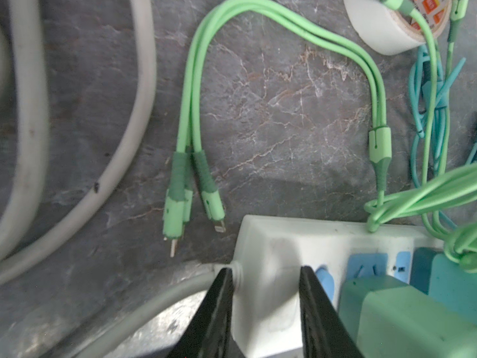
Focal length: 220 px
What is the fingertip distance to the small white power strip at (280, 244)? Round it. Roughly 2cm.
